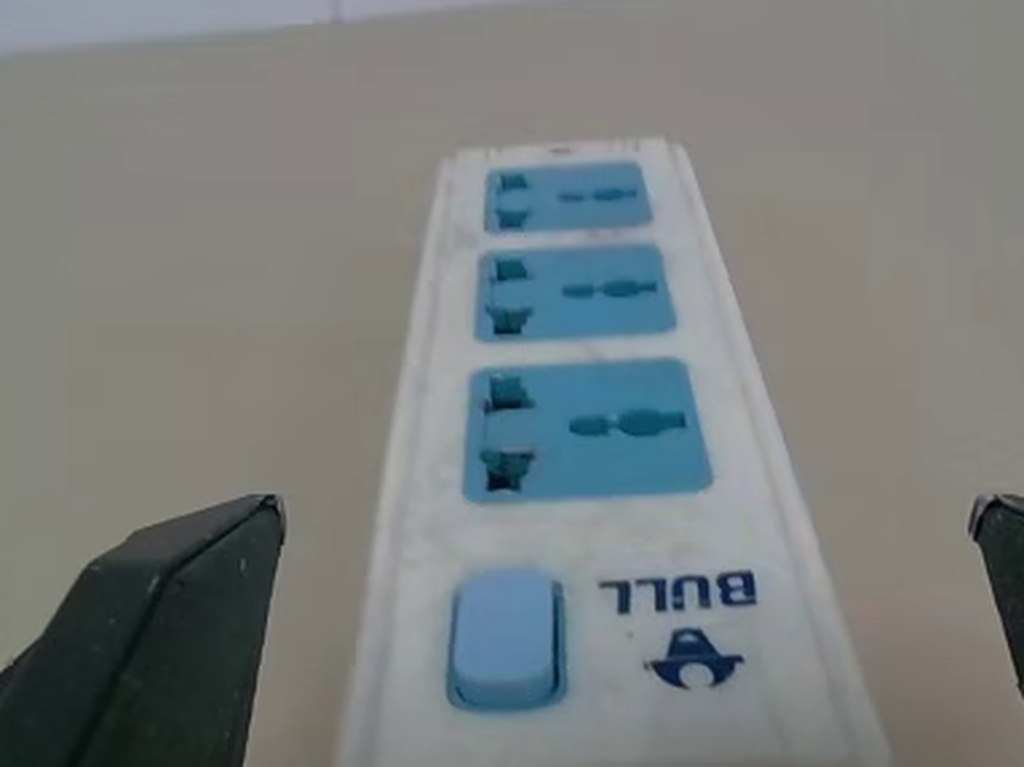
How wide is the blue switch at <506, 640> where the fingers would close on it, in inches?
0.4 in
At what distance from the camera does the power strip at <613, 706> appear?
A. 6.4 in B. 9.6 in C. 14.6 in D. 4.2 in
D
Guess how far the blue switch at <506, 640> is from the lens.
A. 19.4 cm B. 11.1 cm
B
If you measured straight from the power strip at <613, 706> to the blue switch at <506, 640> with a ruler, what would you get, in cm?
1.3 cm
